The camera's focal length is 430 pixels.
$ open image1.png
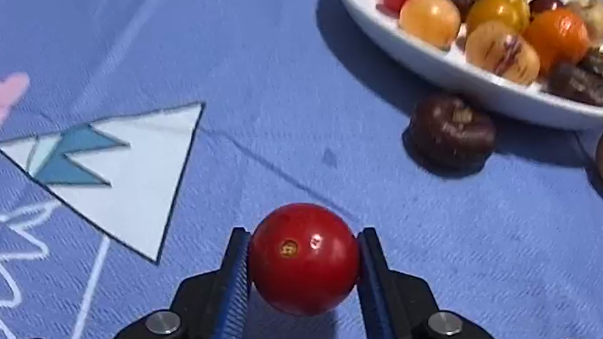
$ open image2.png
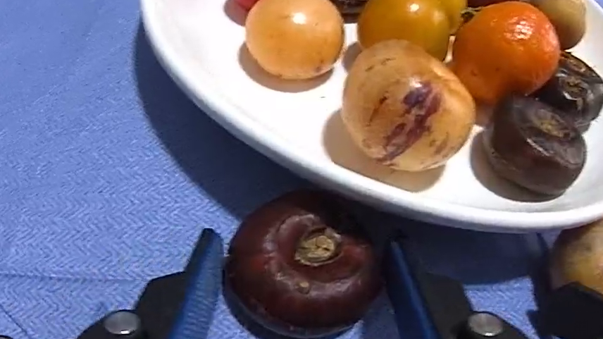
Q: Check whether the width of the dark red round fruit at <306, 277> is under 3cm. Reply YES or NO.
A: NO
